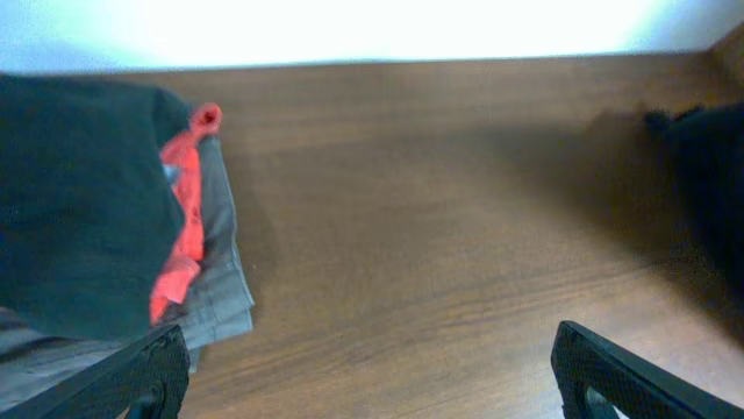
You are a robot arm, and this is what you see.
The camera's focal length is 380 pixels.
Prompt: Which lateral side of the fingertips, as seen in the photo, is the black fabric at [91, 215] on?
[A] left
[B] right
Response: [A] left

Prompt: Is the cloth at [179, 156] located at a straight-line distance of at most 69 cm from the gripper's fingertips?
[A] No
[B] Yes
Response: [B] Yes

